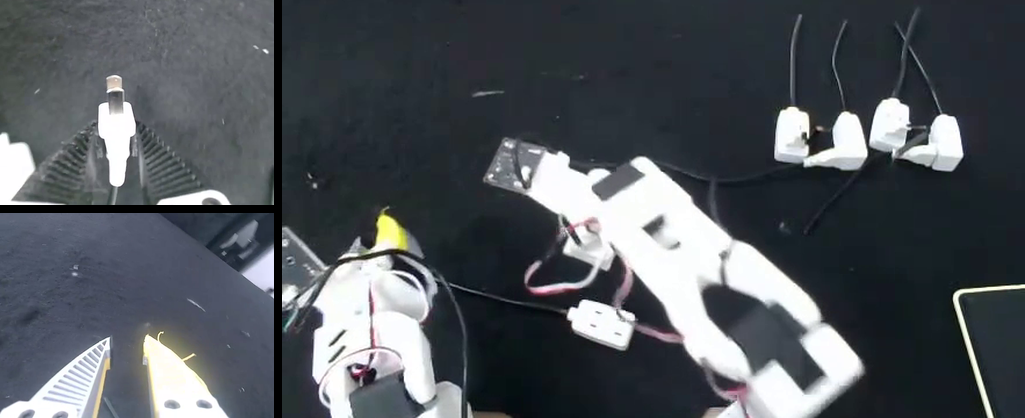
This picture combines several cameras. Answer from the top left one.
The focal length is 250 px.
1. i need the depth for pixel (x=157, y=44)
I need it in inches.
5.1 inches
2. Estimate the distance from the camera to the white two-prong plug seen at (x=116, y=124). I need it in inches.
4.5 inches
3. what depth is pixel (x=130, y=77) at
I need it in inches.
5.2 inches
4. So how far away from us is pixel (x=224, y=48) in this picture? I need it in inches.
5.3 inches
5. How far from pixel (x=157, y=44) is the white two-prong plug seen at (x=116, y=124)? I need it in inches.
1.9 inches
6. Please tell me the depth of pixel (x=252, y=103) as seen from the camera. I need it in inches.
5.8 inches
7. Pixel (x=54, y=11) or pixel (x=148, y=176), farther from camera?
pixel (x=54, y=11)
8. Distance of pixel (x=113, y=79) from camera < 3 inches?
no
